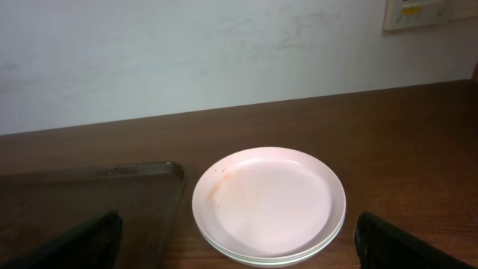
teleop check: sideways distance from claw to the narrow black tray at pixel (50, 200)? Left by 11.9 inches.
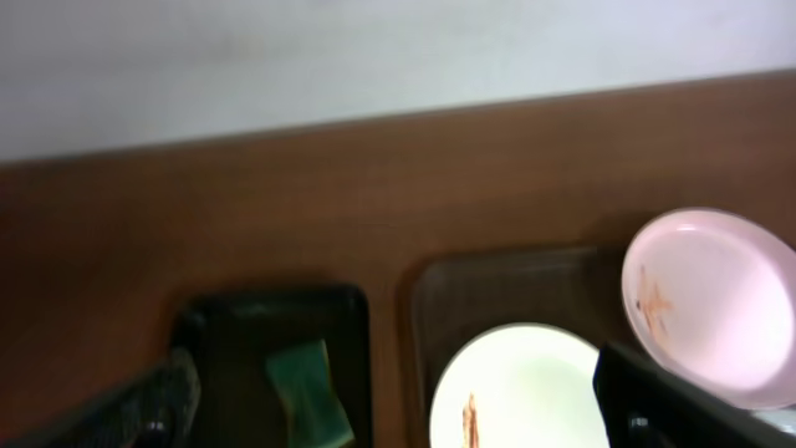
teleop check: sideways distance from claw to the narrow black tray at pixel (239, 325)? Left by 6.6 inches.
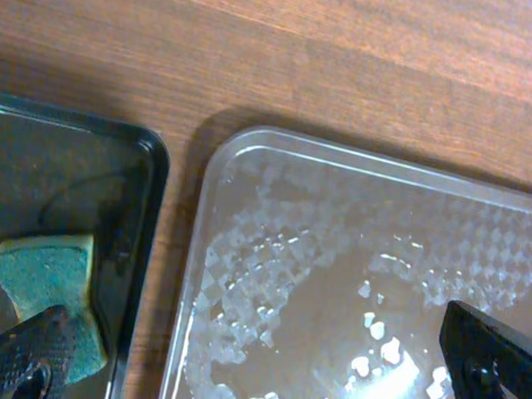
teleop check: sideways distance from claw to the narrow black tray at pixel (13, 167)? Left by 6.5 inches.
